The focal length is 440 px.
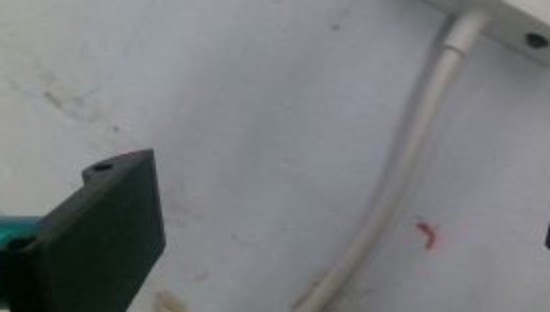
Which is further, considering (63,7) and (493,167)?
(63,7)

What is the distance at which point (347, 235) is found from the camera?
0.17m

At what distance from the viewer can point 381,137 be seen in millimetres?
174

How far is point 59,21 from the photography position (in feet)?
0.68

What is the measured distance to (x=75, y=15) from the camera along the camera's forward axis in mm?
204

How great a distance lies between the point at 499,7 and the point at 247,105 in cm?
10.3

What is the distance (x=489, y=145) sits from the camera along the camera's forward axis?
6.53 inches

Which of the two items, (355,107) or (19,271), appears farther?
(355,107)

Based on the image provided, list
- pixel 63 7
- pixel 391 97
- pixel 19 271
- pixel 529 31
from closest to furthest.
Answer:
pixel 19 271 → pixel 529 31 → pixel 391 97 → pixel 63 7

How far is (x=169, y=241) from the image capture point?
0.621ft

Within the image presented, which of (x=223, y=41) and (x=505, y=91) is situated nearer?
(x=505, y=91)

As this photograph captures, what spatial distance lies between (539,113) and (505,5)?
4.8cm

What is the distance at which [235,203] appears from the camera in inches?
7.27

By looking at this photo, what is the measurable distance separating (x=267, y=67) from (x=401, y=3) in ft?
0.20

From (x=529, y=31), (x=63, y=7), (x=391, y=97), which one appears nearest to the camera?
(x=529, y=31)

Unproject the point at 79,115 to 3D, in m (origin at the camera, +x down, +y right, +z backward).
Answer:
(-0.018, -0.086, -0.201)

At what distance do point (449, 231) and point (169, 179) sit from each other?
0.12 meters

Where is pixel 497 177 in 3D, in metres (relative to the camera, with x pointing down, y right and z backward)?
(0.008, 0.088, -0.165)

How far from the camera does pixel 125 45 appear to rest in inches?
7.82

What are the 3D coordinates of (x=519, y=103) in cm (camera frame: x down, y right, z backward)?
(-2.1, 9.7, -16.5)

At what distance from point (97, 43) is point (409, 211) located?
0.505ft

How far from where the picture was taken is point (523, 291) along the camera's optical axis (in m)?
0.16

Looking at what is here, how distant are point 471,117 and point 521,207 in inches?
1.60
